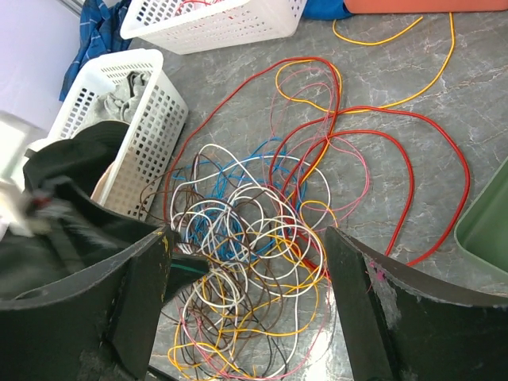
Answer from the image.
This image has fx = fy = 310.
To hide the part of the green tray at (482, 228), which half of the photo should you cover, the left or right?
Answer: Right
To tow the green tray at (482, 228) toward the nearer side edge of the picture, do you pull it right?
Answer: Yes
